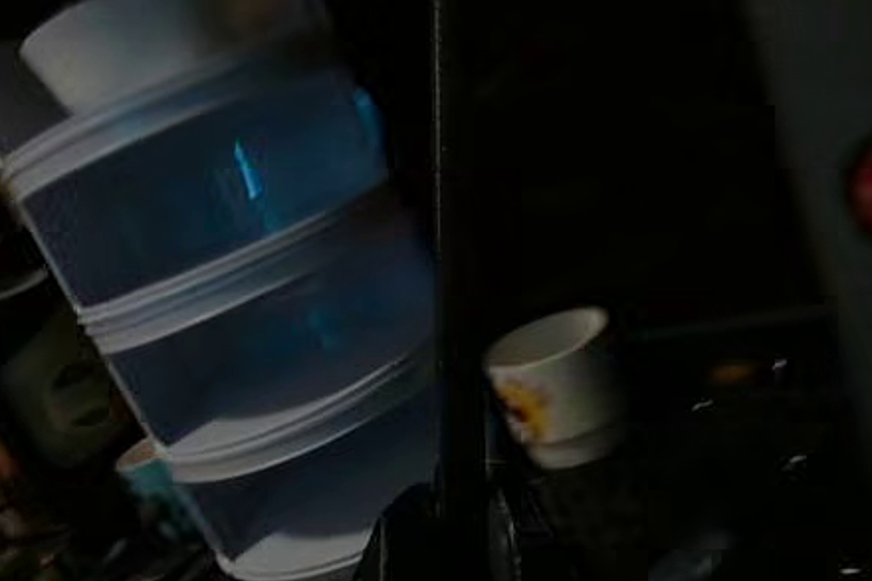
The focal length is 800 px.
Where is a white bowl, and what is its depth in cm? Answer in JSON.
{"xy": [145, 32], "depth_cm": 51.5}
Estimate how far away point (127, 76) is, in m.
0.51
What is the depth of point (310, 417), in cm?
53.9
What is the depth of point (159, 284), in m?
0.51
